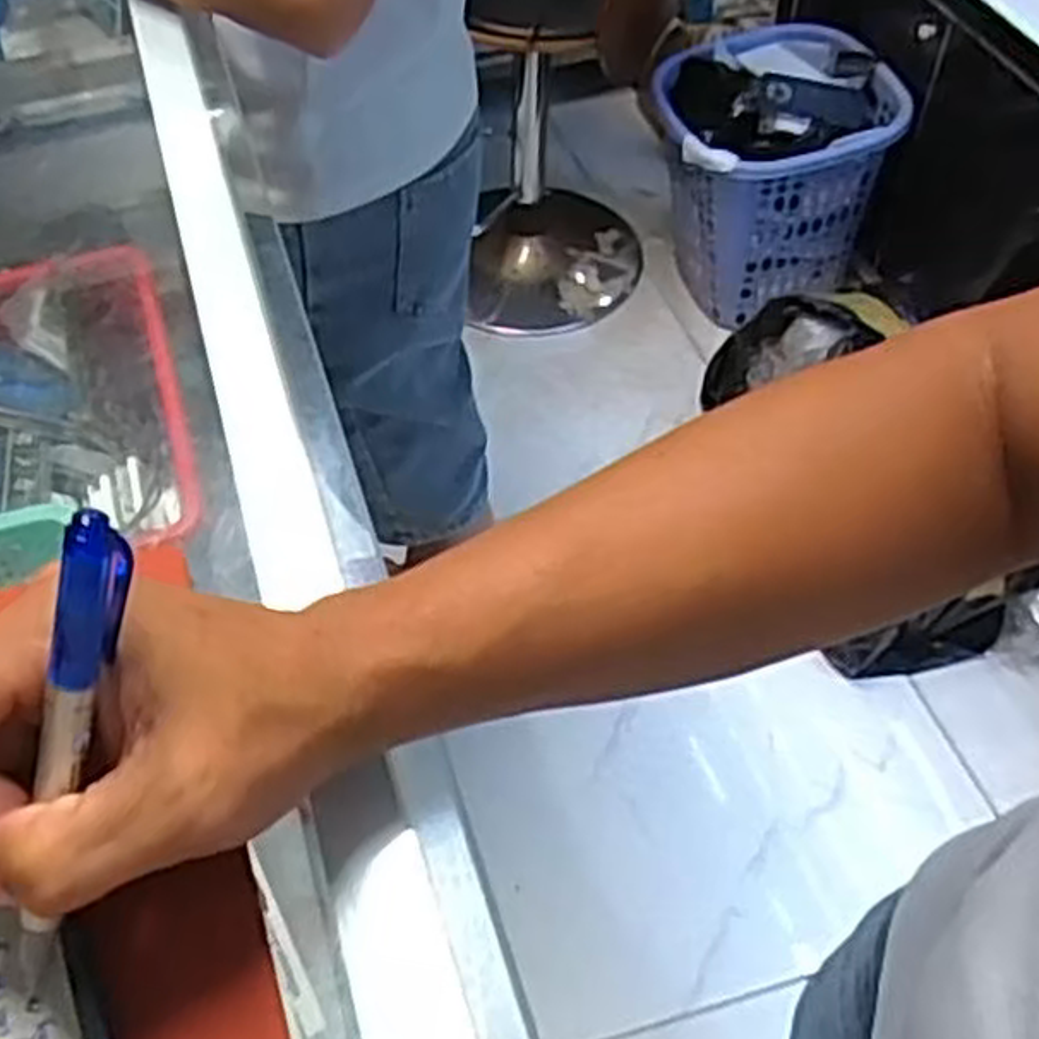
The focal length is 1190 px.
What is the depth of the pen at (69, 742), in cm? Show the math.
Edge pixels: (91, 507), (32, 992)
True size across the line of sight ≈ 11.4 cm
Apparent size = √((91 - 32)² + (992 - 507)²) = 489 px
Depth = focal length · true size / apparent size = 1190 · 11.4 / 489 = 27.7 cm
